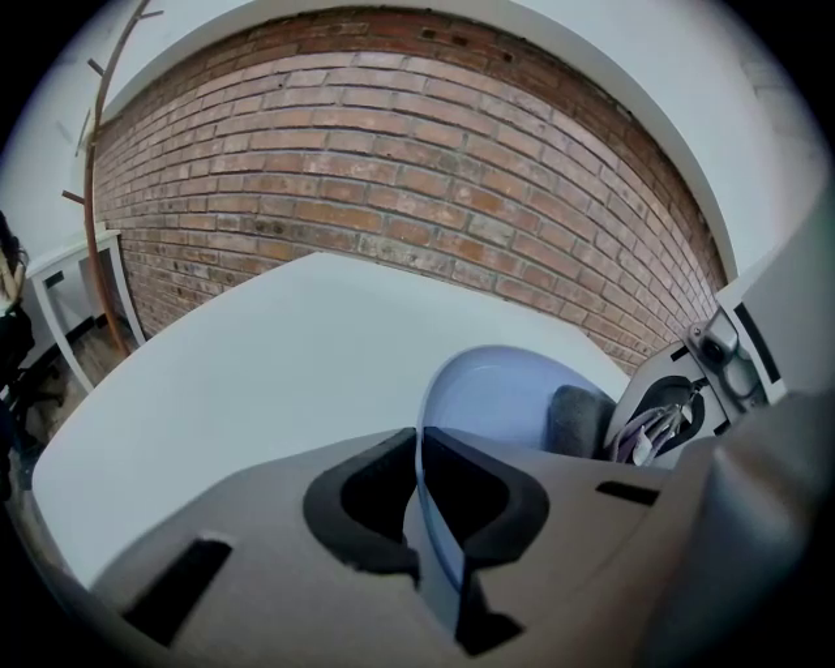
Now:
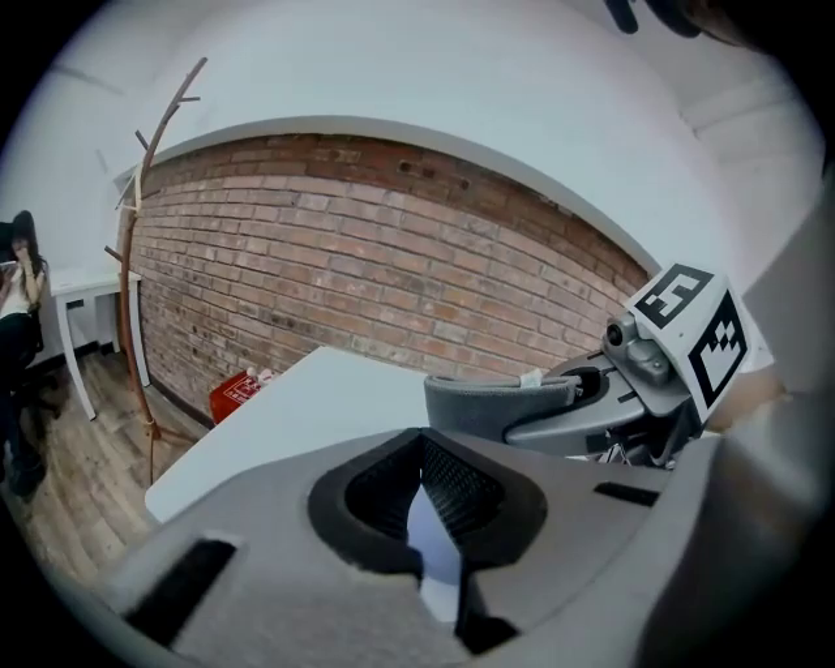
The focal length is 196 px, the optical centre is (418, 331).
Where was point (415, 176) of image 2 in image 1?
[442, 43]
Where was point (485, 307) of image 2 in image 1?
[537, 201]
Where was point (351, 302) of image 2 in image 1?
[357, 188]
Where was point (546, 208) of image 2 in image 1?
[603, 103]
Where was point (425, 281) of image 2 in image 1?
[460, 158]
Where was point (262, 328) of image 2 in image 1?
[245, 241]
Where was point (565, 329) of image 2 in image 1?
[621, 249]
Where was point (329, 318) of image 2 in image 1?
[327, 214]
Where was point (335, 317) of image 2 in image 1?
[336, 211]
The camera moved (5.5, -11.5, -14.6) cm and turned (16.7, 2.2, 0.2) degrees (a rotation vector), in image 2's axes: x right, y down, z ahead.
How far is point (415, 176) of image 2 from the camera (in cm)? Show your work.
Same point in image 1: (442, 43)
Lens distortion: too large to triangulate
Depth ≈ 52.4 cm
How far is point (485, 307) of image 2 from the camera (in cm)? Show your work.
Same point in image 1: (537, 201)
Lens distortion: too large to triangulate
Depth ≈ 62.4 cm
